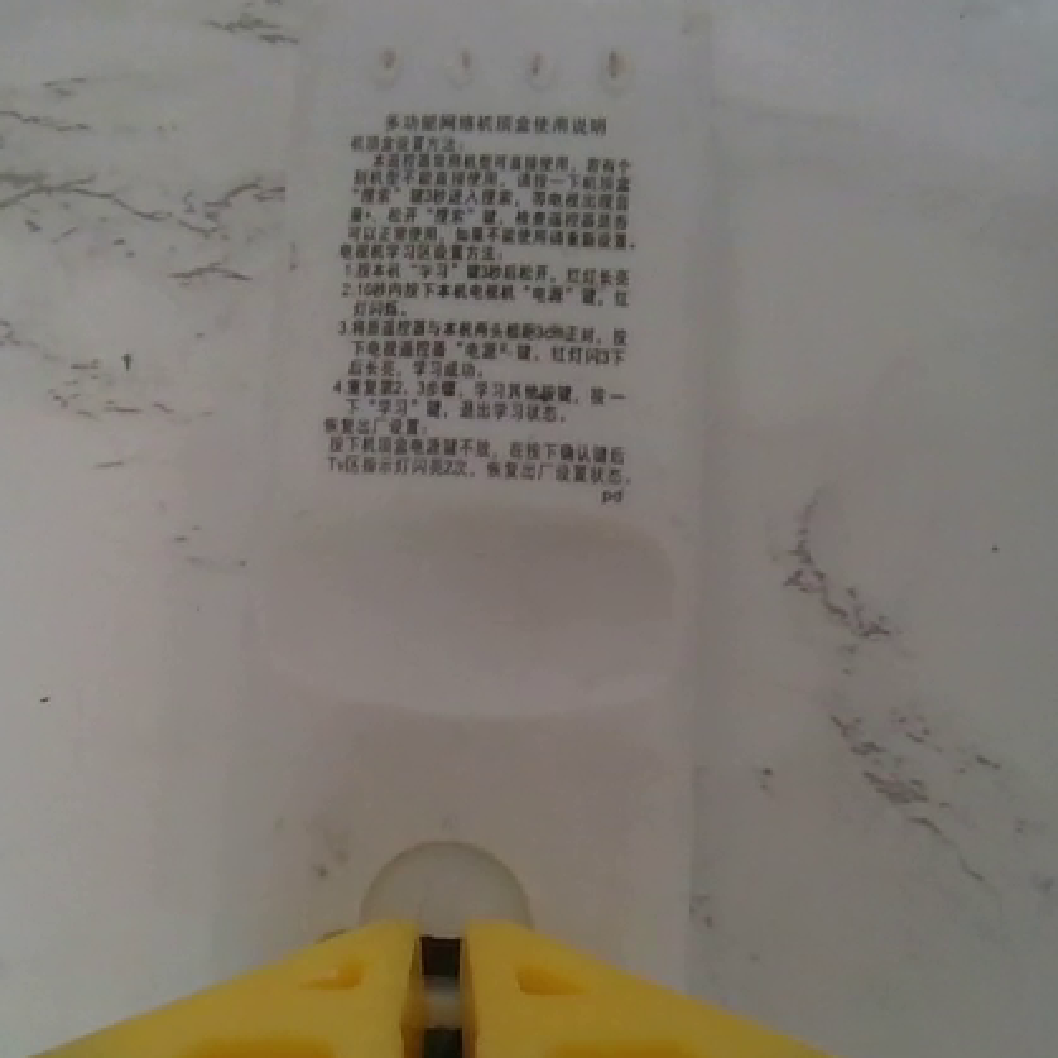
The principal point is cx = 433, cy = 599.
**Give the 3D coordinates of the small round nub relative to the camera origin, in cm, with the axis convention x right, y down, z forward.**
(0.1, 2.9, 10.1)

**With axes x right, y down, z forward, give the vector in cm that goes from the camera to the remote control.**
(0.6, -2.7, 11.6)

